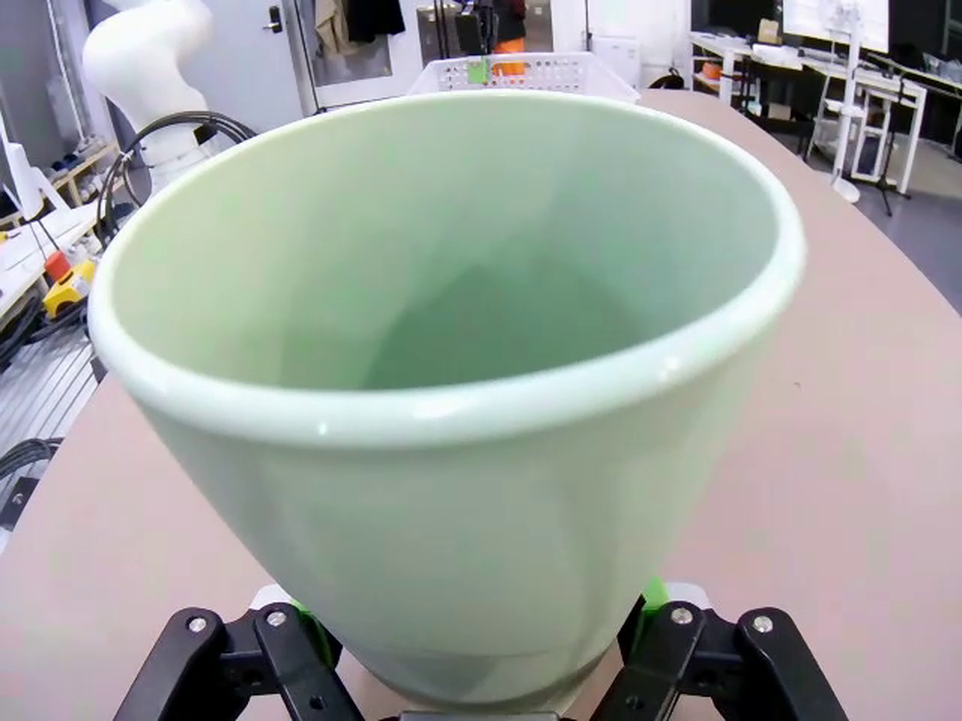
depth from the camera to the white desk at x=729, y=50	85.9 in
